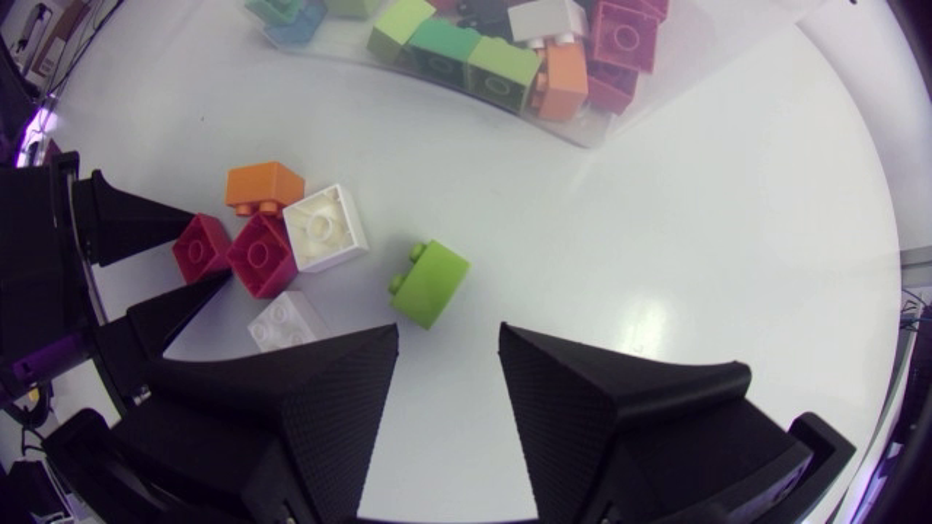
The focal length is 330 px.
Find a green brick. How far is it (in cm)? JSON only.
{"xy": [423, 290], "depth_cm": 12.7}
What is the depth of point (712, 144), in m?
0.162
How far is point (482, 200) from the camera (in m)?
0.163
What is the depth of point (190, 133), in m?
0.179
